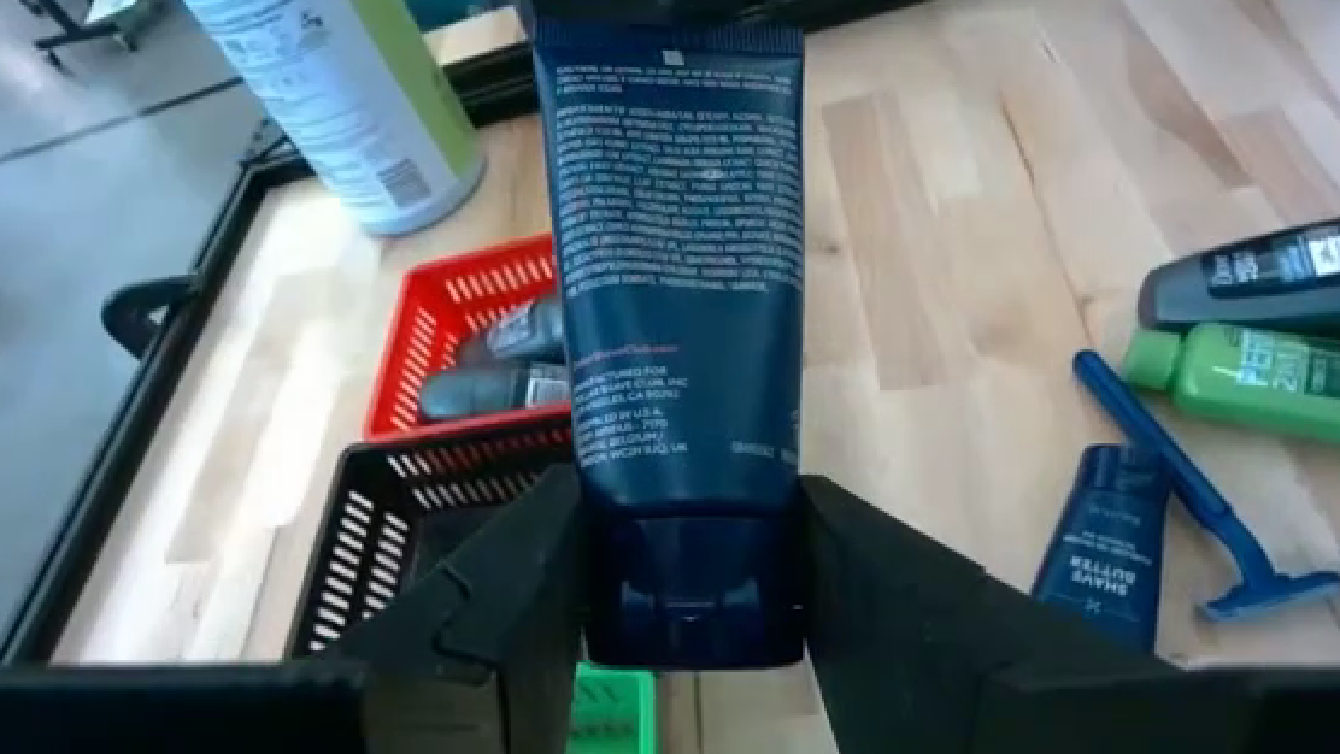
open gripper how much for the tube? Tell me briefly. About 3.2 cm, judging by the image.
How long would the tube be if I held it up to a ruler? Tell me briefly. Maybe 8.9 cm.
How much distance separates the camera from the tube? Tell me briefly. About 10.8 cm.
